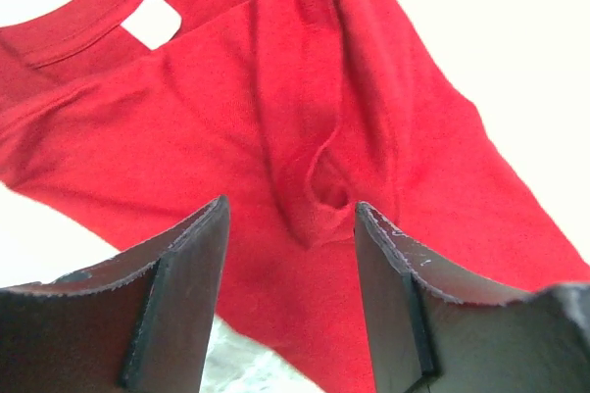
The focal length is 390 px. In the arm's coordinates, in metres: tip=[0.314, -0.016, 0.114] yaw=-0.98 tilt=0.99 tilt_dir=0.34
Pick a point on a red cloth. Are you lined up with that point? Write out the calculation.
Red cloth: at (298, 99)
Spot straight below the gripper: (242, 200)
Error right in the image ~ 0.031 m
Error up in the image ~ 0.064 m
Image right, in the arm's axes = (cos(yaw), sin(yaw)) = (cos(-0.98), sin(-0.98)) = (0.557, -0.830)
Image up, in the arm's axes = (-sin(yaw), cos(yaw)) = (0.830, 0.557)
Move = error right * image right + error up * image up = 0.031 * (0.557, -0.830) + 0.064 * (0.830, 0.557) = (0.070, 0.010) m
Target = tip + move = (0.314, -0.016) + (0.070, 0.010) = (0.384, -0.006) m
Length of the move = sqrt(0.070**2 + 0.010**2) = 0.071 m
Lined up (within 0.02 m)? 0.071 >= 0.02, so no
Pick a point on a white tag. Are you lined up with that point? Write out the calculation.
White tag: at (154, 23)
Spot straight below the gripper: (242, 200)
Error right in the image ~ -0.056 m
Error up in the image ~ 0.109 m
Image right, in the arm's axes = (cos(yaw), sin(yaw)) = (cos(-0.98), sin(-0.98)) = (0.557, -0.830)
Image up, in the arm's axes = (-sin(yaw), cos(yaw)) = (0.830, 0.557)
Move = error right * image right + error up * image up = -0.056 * (0.557, -0.830) + 0.109 * (0.830, 0.557) = (0.059, 0.107) m
Target = tip + move = (0.314, -0.016) + (0.059, 0.107) = (0.373, 0.091) m
Length of the move = sqrt(0.059**2 + 0.107**2) = 0.122 m
Lined up (within 0.02 m)? 0.122 >= 0.02, so no
